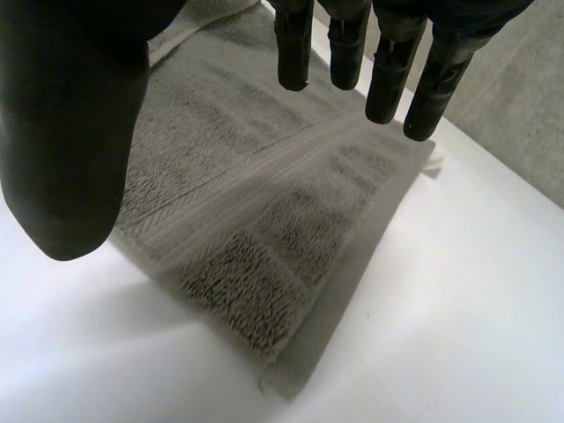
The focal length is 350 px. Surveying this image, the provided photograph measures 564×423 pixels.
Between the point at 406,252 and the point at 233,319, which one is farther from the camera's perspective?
the point at 406,252

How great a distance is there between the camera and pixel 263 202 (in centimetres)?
22.1

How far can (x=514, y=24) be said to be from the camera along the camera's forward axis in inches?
21.74

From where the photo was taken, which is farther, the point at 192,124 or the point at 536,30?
the point at 536,30

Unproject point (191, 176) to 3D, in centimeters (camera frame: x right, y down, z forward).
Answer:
(-5.3, -1.9, 21.2)

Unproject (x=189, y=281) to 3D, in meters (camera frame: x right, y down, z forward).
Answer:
(-0.042, 0.034, 0.161)

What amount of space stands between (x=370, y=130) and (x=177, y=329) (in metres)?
0.299

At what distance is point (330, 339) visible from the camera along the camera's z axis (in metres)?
0.172

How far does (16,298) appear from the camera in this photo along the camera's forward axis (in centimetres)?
13.0

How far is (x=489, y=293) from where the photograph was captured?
0.848ft

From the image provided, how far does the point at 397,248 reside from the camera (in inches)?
9.73

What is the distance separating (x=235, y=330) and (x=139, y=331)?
1.58 inches

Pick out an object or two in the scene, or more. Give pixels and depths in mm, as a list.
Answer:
- towel (265, 256): 190 mm

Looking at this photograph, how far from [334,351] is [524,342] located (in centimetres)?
15.7

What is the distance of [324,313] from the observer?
0.181 m

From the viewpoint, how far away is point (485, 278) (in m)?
0.270

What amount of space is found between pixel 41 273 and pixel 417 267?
21.9 centimetres

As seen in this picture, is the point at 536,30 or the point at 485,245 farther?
the point at 536,30
